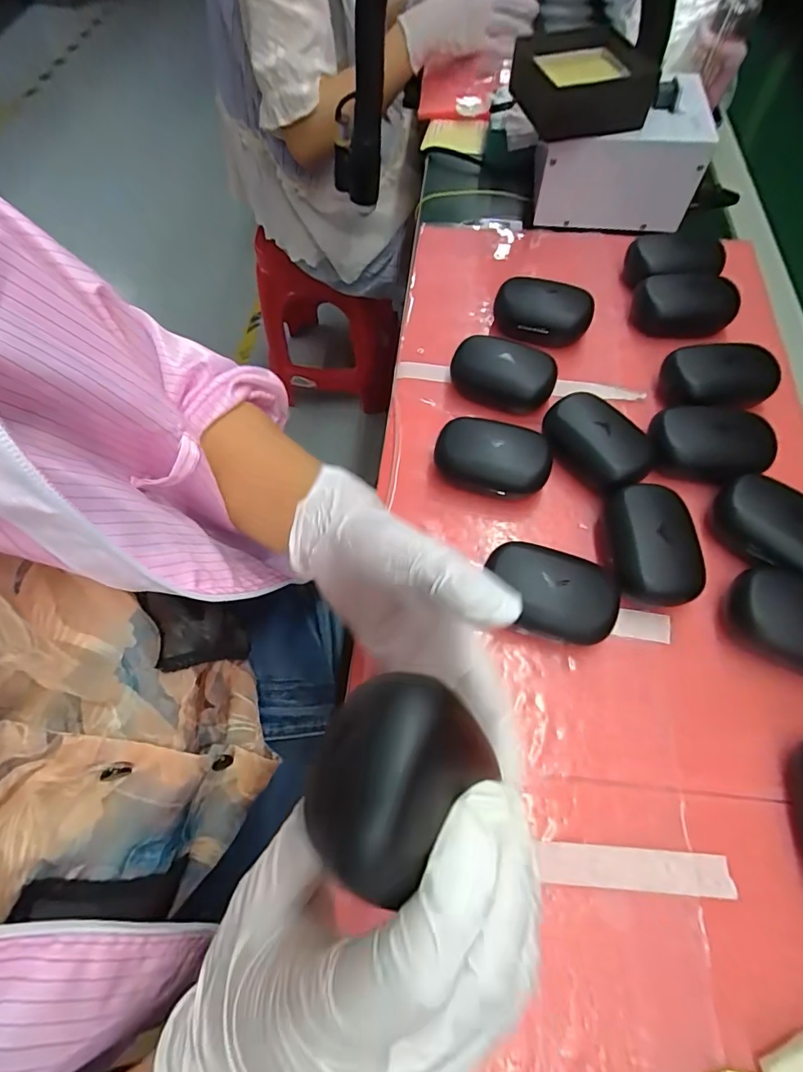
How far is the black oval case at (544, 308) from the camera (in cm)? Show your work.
Endpoints: (494, 303), (591, 322)
True size ≈ 9.0 cm
Size in pixels = sqrt((591 - 494)^2 + (322 - 303)^2) = 99 px
Focal length ≈ 470 px
Depth = focal length * true size / size in pixels = 470 * 9.0 / 99 = 42.7 cm
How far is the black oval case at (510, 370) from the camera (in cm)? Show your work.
Endpoints: (451, 359), (553, 389)
True size ≈ 8.9 cm
Size in pixels = sqrt((553 - 451)^2 + (389 - 359)^2) = 106 px
Depth = focal length * true size / size in pixels = 470 * 8.9 / 106 = 39.5 cm
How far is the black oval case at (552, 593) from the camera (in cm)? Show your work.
Endpoints: (485, 565), (619, 608)
True size ≈ 9.3 cm
Size in pixels = sqrt((619 - 485)^2 + (608 - 565)^2) = 141 px
Depth = focal length * true size / size in pixels = 470 * 9.3 / 141 = 31.0 cm
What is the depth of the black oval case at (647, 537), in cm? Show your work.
Endpoints: (653, 483), (653, 605)
True size ≈ 8.4 cm
Size in pixels = 605 - 483 = 122 px
Depth = focal length * true size / size in pixels = 470 * 8.4 / 122 = 32.4 cm
